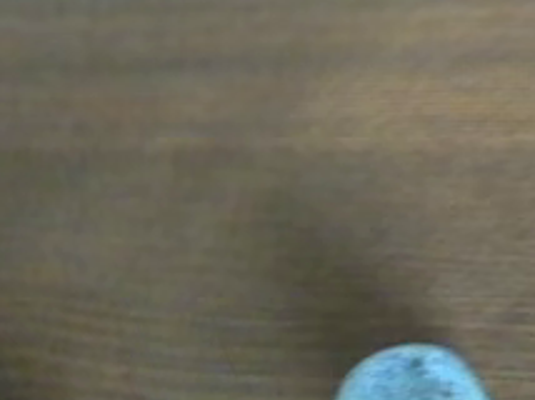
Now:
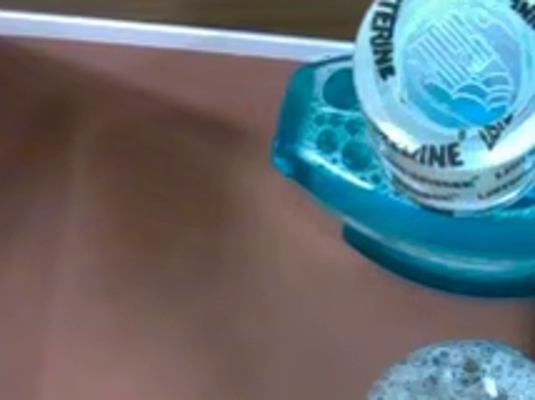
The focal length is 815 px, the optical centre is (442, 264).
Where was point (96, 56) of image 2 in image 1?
out of view
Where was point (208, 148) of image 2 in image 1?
out of view
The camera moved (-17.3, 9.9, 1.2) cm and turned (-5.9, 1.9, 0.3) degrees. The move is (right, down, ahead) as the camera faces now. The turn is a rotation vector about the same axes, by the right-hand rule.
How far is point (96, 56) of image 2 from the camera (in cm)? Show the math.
Match in image 1: out of view, so can't triangulate
Depth ≈ 22.4 cm
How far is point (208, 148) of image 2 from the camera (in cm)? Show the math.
Match in image 1: out of view, so can't triangulate
Depth ≈ 29.3 cm
